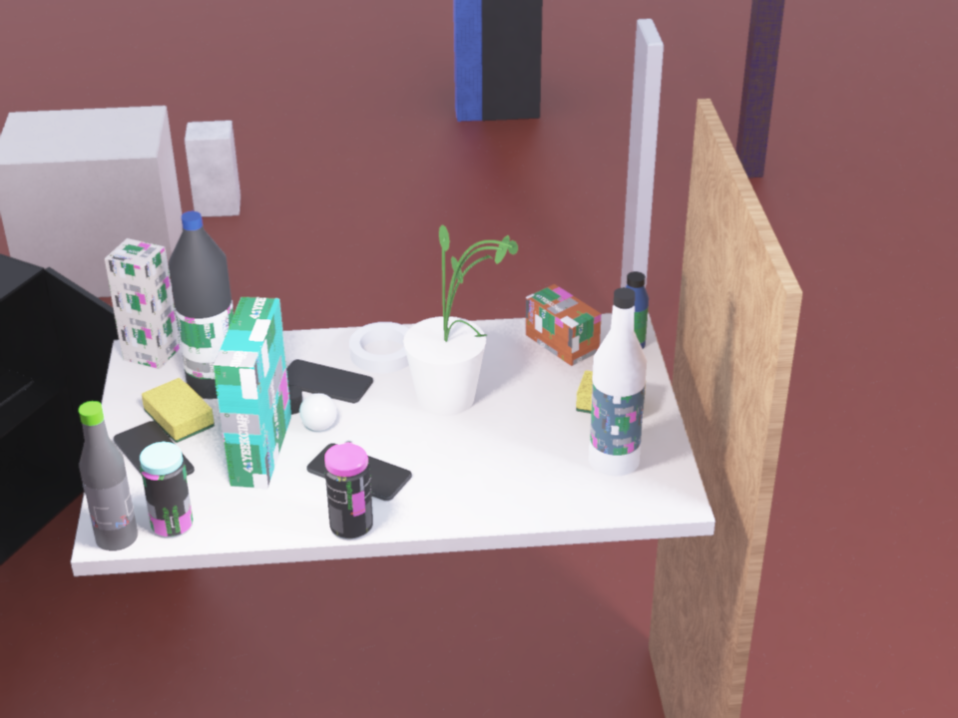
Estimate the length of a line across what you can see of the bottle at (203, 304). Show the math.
True size ≈ 8.6 cm
Edges: (174, 309), (231, 300)
Apparent size = √((231 − 174)² + (309 − 300)²) = 58 px
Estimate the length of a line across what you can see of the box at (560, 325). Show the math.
True size ≈ 9.8 cm
Edges: (545, 348), (578, 299)
Apparent size = √((578 − 545)² + (348 − 299)²) = 59 px
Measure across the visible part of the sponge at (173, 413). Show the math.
True size ≈ 7.6 cm
Edges: (161, 426), (194, 393)
Apparent size = √((194 − 161)² + (426 − 393)²) = 47 px
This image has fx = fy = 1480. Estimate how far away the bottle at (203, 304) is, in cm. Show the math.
Depth = focal length × true size / apparent size = 1480 × 8.6 / 58 = 219.4 cm
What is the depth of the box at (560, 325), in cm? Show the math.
Depth = focal length × true size / apparent size = 1480 × 9.8 / 59 = 245.8 cm
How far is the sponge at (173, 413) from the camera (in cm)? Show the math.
Depth = focal length × true size / apparent size = 1480 × 7.6 / 47 = 239.3 cm
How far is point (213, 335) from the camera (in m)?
2.29
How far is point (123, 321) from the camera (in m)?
2.39
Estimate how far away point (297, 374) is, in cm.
239.3
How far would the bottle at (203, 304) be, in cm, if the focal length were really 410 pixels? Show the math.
Depth = focal length × true size / apparent size = 410 × 8.6 / 58 = 60.8 cm
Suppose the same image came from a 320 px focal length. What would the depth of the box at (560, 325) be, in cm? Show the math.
Depth = focal length × true size / apparent size = 320 × 9.8 / 59 = 53.2 cm
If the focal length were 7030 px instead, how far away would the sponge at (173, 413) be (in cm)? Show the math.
Depth = focal length × true size / apparent size = 7030 × 7.6 / 47 = 1136.8 cm
